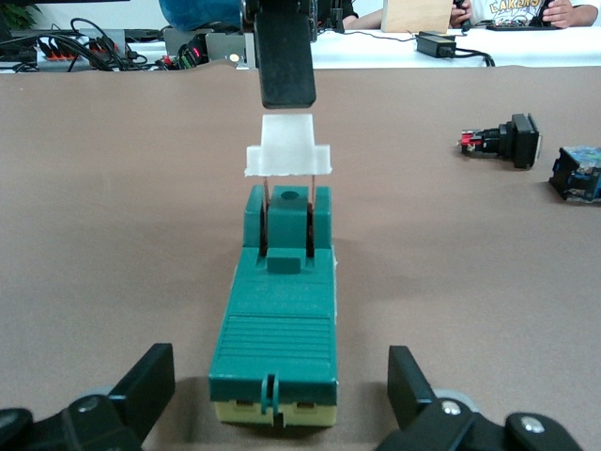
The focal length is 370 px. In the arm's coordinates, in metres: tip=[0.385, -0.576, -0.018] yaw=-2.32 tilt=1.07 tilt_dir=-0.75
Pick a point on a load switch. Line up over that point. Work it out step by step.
Load switch: pixel (283, 310)
Going straight down, the gripper lands at: (280, 367)
Gap right in the picture ≈ 0.002 m
Gap up in the picture ≈ -0.001 m
Picture right, in the arm's axes = (cos(yaw), sin(yaw)) = (cos(-2.32), sin(-2.32)) = (-0.681, -0.732)
Picture up, in the arm's axes = (-sin(yaw), cos(yaw)) = (0.732, -0.681)
Move = gap right · picture right + gap up · picture up = 0.002 · (-0.681, -0.732) + (-0.001) · (0.732, -0.681) = (-0.002, -0.001) m
Target = tip + move = (0.385, -0.576) + (-0.002, -0.001) = (0.383, -0.577) m
Distance to move = √((-0.002)² + (-0.001)²) = 0.002 m
Already lined up (within 0.02 m)? 0.002 < 0.02, so yes
